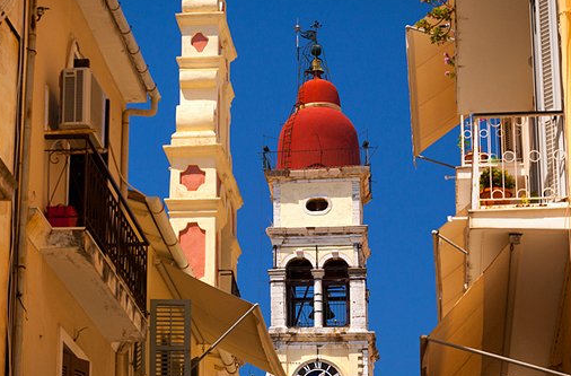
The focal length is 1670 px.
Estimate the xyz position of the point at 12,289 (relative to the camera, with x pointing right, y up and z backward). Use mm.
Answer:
(-2179, -812, -13346)

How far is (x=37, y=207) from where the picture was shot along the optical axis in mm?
14284

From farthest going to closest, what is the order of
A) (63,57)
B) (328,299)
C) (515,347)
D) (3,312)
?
(328,299) > (515,347) > (63,57) > (3,312)

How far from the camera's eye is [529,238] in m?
16.4

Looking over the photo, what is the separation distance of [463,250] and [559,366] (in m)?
1.66

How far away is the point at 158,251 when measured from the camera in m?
19.6

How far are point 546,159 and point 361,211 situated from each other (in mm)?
48729

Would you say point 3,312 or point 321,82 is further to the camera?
point 321,82

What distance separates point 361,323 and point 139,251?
49103mm

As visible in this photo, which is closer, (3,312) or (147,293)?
(3,312)

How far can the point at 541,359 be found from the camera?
62.8ft

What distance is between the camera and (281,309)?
63.6 meters

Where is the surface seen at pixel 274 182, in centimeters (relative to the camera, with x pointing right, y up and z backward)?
(-43, 23, -6757)

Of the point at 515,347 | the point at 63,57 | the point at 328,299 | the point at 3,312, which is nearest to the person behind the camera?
the point at 3,312

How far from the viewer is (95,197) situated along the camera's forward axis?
15.2m

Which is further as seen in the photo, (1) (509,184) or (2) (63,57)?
(1) (509,184)

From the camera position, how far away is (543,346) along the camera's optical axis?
1888 cm

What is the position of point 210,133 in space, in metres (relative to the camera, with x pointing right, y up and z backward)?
(-1.20, 0.86, -26.68)

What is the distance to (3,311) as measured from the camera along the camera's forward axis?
13.1 metres

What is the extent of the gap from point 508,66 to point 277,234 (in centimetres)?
4308

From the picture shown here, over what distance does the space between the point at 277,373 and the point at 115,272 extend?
3955 mm

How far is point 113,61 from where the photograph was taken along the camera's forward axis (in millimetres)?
18284

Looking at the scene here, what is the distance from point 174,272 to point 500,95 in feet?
16.4
